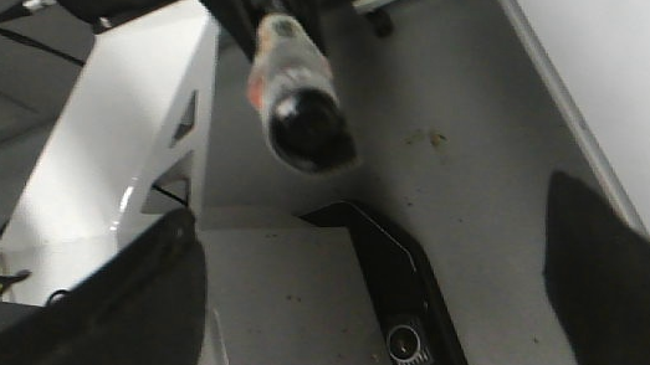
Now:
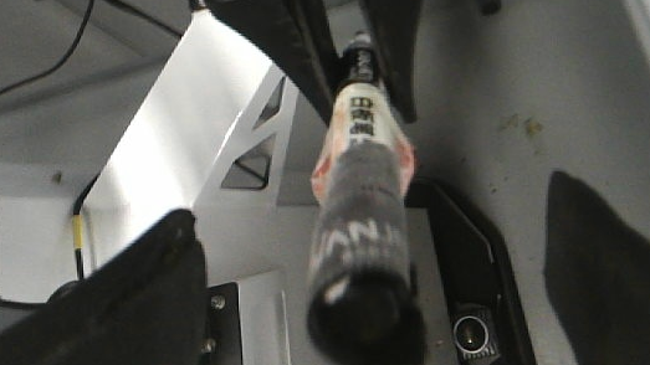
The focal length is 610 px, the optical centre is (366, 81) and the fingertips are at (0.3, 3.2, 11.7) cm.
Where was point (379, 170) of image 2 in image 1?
[304, 48]
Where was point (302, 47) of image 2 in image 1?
out of view
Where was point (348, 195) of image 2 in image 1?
[282, 54]
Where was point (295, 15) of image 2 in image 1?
out of view
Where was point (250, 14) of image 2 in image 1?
out of view
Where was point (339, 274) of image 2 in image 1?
[286, 95]
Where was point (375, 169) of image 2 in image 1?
[300, 47]
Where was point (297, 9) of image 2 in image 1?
out of view
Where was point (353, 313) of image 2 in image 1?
[300, 123]
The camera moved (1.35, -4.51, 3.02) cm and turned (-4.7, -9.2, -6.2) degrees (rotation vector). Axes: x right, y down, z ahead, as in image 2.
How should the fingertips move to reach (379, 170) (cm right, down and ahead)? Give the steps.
In image 1: (304, 48)
Lens distortion: small
Corrected for the turn = (304, 48) rotated by (4.7, 9.2, 6.2) degrees = (409, -4)
Shift in y = -4 - 170 = -174 px
Pixels from centre = -4 - 81 = -85 px
Depth = (focal length * move down - pixels from centre * move ahead) / shift = (610 * (-4.51) - (-85) * 3.02) / (-174) = (-2751.1 - (-256.7)) / (-174) = -2494.4 / (-174) = 14.3 cm
Right of the camera = (x - centre x) * depth / focal length = (379 - 366) * 14.3 / 610 = 0.3 cm
Down from the camera = (y - centre y) * depth / focal length = (170 - 81) * 14.3 / 610 = 2.1 cm
From the fingertips = (right, down, depth) - fingertips = (0.3, 2.1, 14.3) - (0.3, 3.2, 11.7) = (0.0, -1.1, 2.6) cm
Is that point where the fingertips would close? no
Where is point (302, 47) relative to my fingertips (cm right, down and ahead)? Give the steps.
In image 1: out of view, so can't triangulate
Depth: about 17.8 cm
Right of the camera = (x - centre x) * depth / focal length = (302 - 366) * 17.8 / 610 = -1.9 cm
Down from the camera = (y - centre y) * depth / focal length = (47 - 81) * 17.8 / 610 = -1.0 cm
From the fingertips = (right, down, depth) - fingertips = (-1.9, -1.0, 17.8) - (0.3, 3.2, 11.7) = (-2.2, -4.2, 6.1) cm
Is that point where the fingertips would close? no
